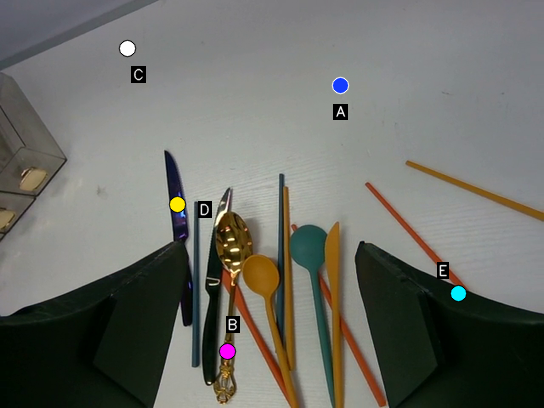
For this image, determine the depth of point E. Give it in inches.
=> About 3 in
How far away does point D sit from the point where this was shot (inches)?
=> About 16 in
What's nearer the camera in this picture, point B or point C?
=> Point B
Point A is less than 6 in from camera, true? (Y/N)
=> N
